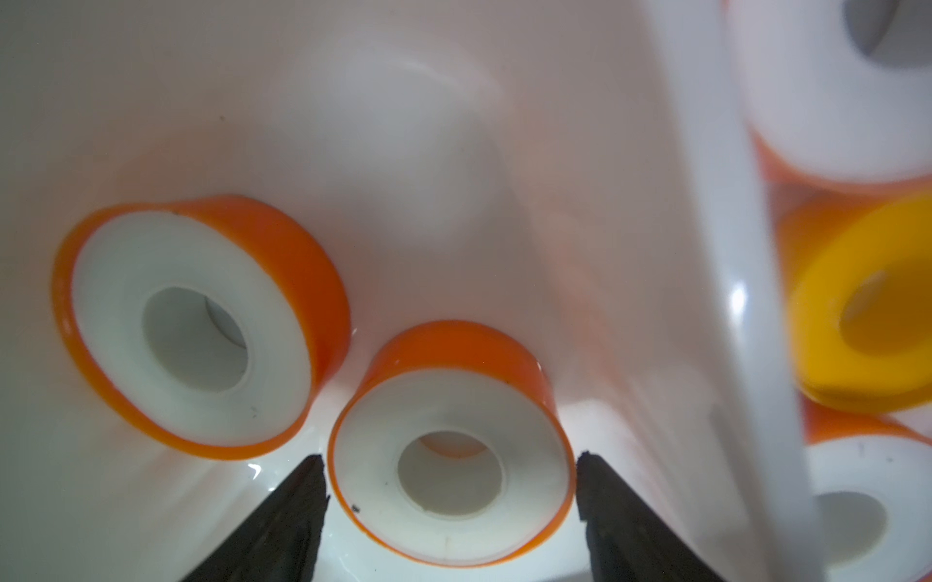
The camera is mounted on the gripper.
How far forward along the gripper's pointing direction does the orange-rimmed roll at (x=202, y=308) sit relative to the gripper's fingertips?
2.6 cm

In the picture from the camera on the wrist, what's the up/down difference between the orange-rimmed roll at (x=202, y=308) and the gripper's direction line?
3.6 cm up

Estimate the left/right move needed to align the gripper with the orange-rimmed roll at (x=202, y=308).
8.1 cm to the left

